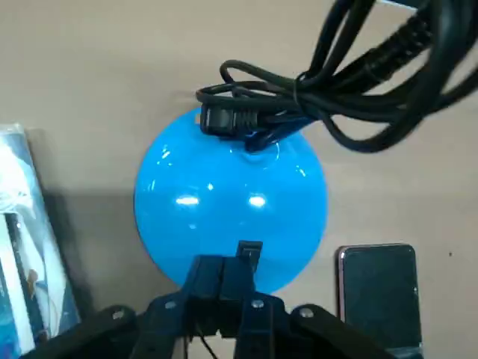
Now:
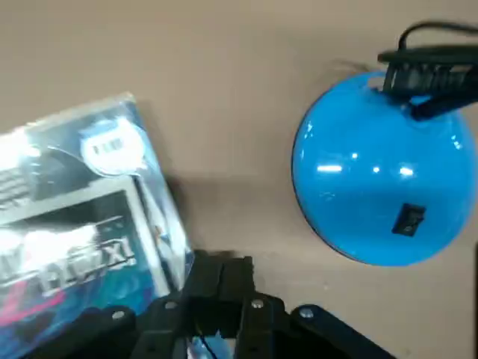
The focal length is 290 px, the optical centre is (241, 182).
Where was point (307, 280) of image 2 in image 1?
hidden
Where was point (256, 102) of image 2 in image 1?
[92, 141]
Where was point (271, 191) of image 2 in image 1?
[112, 231]
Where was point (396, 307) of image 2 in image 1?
hidden
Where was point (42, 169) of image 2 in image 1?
out of view
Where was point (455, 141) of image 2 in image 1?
[292, 169]
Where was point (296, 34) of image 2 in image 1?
[136, 69]
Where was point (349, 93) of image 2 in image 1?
[186, 128]
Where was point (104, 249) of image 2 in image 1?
out of view
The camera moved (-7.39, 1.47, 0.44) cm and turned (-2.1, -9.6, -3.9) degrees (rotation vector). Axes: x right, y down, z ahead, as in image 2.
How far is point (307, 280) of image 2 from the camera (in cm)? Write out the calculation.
In image 1: hidden, so can't triangulate
Estimated depth ≈ 19.7 cm
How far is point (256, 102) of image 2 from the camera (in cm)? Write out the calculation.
In image 1: (92, 141)
Lens distortion: small
Without the rotation = (92, 141) rotated by (2.1, 9.6, 3.9) degrees = (152, 125)
Disparity in x = 152 − 256 = -104 px
Pixels from centre = 152 − 241 = -89 px
Depth = (focal length × move right − pixels from centre × move ahead) ÷ disparity = (290 × (-7.39) − (-89) × 0.44) ÷ (-104) = (-2143.1 − (-39.16)) ÷ (-104) = -2103.94 ÷ (-104) = 20.2 cm
